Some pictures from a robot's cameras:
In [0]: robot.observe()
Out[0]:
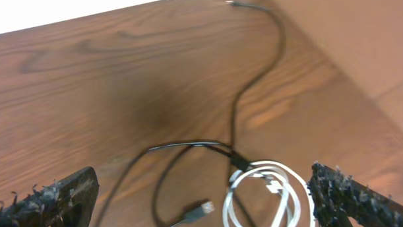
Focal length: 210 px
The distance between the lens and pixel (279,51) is 0.465 meters.
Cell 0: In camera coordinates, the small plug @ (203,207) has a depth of 0.284 meters.
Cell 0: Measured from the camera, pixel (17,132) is 0.299 meters away.
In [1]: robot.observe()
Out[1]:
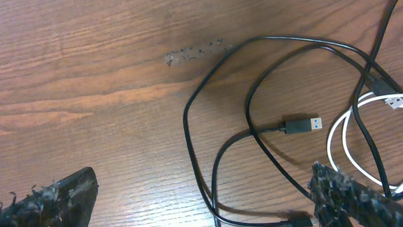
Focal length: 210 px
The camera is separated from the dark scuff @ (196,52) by 0.256 meters.
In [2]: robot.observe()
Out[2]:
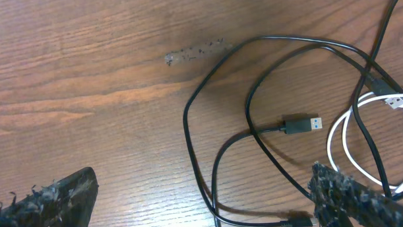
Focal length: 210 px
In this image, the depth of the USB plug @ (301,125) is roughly 0.230 meters.
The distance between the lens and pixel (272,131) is 0.236 meters.
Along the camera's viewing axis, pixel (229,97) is 0.245 meters out.
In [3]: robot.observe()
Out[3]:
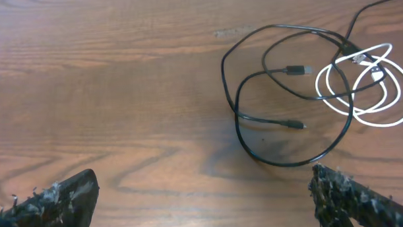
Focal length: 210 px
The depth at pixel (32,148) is 0.350 meters.
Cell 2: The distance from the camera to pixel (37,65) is 0.270 meters.
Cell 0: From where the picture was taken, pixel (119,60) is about 0.387 meters away.
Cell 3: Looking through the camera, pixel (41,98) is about 0.394 meters away.
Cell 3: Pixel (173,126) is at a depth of 0.339 meters.
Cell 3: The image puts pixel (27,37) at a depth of 0.472 meters.
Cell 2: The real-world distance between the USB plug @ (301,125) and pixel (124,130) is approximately 0.198 meters.
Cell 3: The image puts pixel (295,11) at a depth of 0.418 meters.
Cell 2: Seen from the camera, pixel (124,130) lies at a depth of 0.249 meters.
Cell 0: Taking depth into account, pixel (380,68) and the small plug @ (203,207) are 0.422 meters apart.
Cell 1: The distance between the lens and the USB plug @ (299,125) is 0.230 meters.
